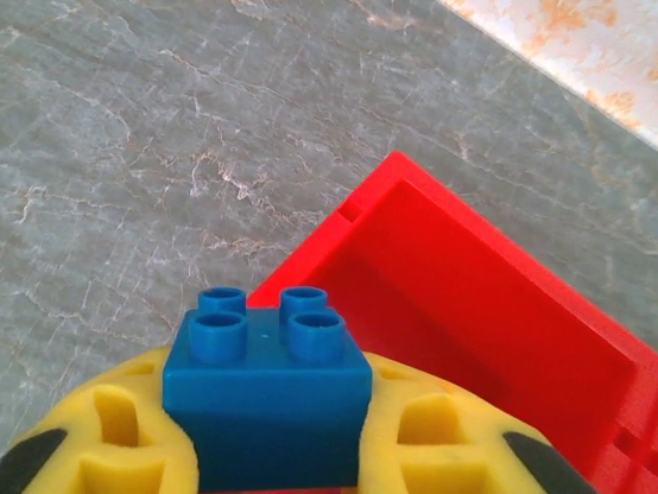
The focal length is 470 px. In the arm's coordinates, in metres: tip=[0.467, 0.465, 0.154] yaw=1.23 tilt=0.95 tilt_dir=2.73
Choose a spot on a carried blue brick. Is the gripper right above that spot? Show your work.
Carried blue brick: pixel (266, 381)
Where the gripper would land: (284, 379)
Offset right in the picture ≈ -0.006 m
Offset up in the picture ≈ -0.004 m
Picture right, in the arm's axes = (cos(yaw), sin(yaw)) = (cos(1.23), sin(1.23)) = (0.334, 0.942)
Picture up, in the arm's axes = (-sin(yaw), cos(yaw)) = (-0.942, 0.334)
Move = offset right × picture right + offset up × picture up = -0.006 × (0.334, 0.942) + (-0.004) × (-0.942, 0.334) = (0.002, -0.007) m
Goal = tip + move = (0.467, 0.465) + (0.002, -0.007) = (0.469, 0.458) m
Distance to move = √(0.002² + (-0.007)²) = 0.007 m
Lined up (within 0.02 m)? 0.007 < 0.02, so yes
